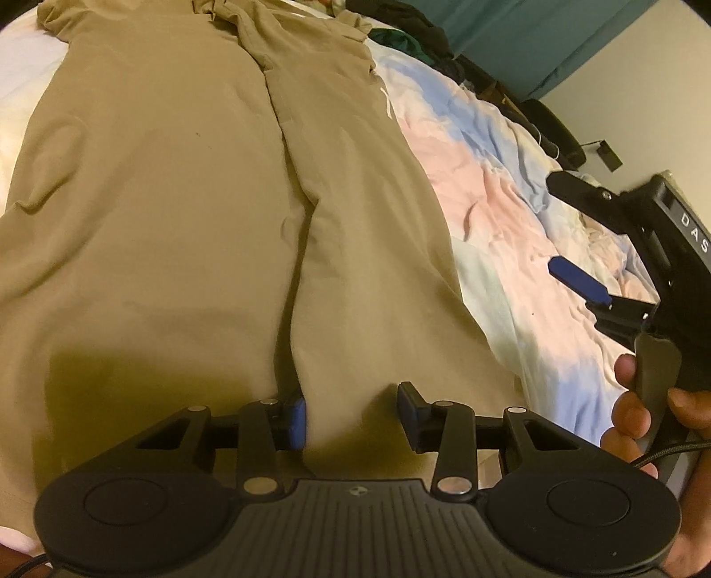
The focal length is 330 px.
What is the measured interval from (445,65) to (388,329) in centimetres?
136.1

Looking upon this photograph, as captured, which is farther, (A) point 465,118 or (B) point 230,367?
(A) point 465,118

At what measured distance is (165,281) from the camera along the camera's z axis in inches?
5.45

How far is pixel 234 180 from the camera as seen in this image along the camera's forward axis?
18.6 centimetres

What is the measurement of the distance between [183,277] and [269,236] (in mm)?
56

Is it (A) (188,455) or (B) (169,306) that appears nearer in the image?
(A) (188,455)

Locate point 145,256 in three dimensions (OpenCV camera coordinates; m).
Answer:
(-0.105, -0.026, 0.138)

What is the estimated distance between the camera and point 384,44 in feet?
3.064

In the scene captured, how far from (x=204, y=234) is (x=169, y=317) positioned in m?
0.051

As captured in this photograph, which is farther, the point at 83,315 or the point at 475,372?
the point at 475,372

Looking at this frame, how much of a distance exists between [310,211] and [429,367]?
0.394 feet

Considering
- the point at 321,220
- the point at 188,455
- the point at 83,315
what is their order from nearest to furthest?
the point at 188,455
the point at 83,315
the point at 321,220

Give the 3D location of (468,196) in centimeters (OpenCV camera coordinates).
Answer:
(14.7, -15.3, 41.7)

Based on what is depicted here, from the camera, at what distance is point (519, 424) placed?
0.280 feet

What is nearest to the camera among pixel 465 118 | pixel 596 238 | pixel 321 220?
pixel 321 220

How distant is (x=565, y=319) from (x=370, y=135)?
0.347 meters

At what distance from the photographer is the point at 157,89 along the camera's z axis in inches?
7.39

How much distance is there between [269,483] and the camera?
2.40 inches

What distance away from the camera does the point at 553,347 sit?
0.346 meters

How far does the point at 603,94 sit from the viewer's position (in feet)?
3.934

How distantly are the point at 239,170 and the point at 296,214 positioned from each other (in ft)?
0.161

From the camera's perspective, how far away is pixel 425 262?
0.209 m

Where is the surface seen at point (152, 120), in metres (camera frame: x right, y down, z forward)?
(-0.145, -0.132, 0.172)
